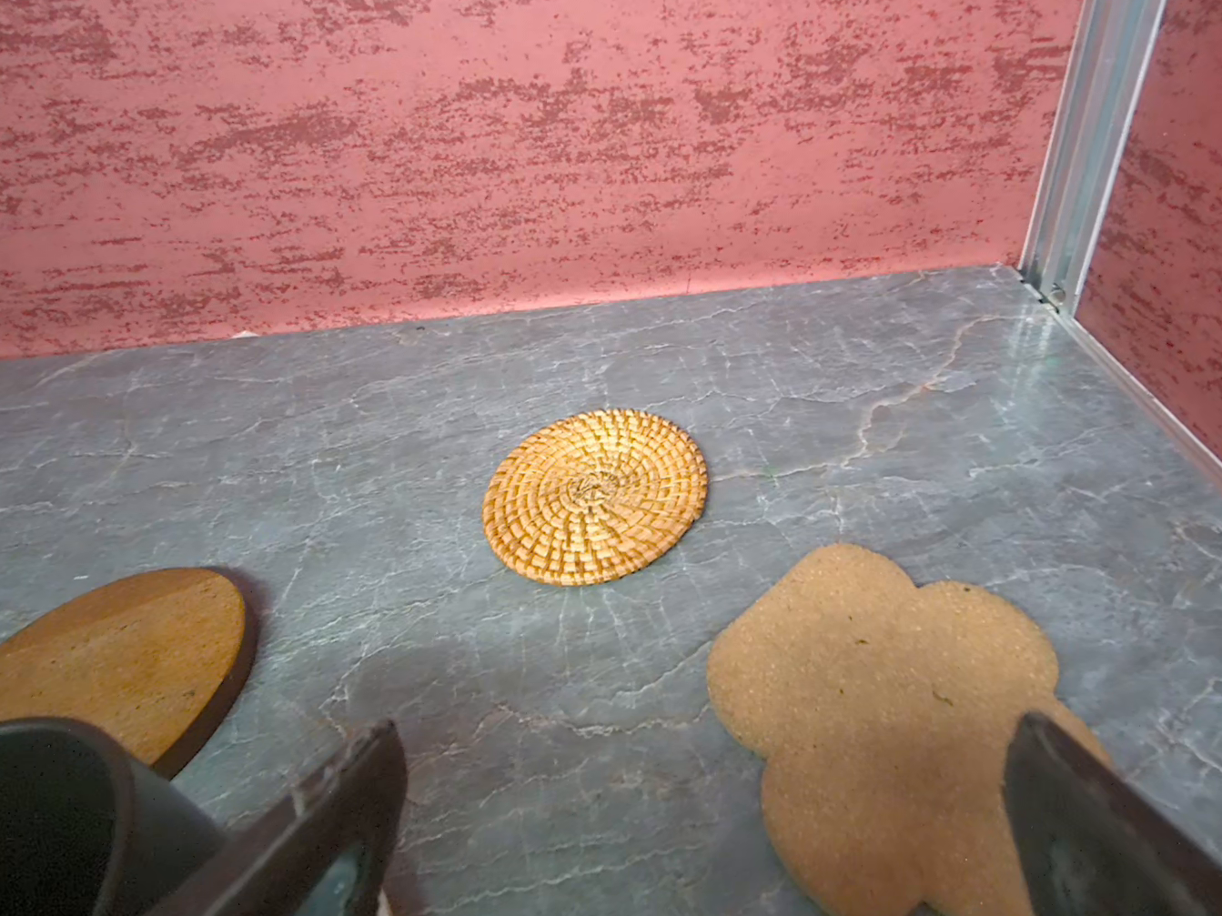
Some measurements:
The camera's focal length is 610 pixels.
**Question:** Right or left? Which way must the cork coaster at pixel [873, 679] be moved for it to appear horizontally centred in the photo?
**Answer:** left

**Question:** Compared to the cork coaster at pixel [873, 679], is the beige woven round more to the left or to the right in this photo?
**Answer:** left

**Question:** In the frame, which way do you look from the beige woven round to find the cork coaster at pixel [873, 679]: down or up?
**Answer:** down

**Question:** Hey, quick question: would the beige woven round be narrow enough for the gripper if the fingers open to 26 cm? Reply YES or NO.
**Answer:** YES

